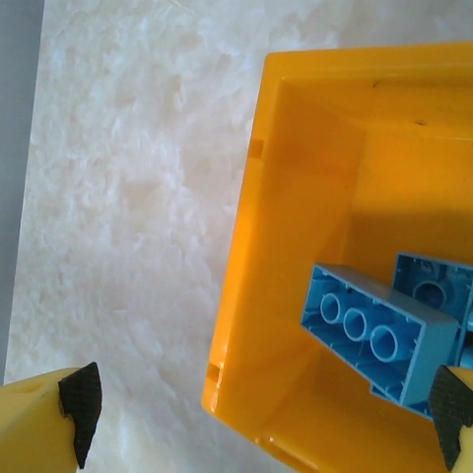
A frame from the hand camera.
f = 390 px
(1) Gripper fingertips — closer to the blue brick near (400, 339) or the orange bin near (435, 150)?
Solution: the blue brick
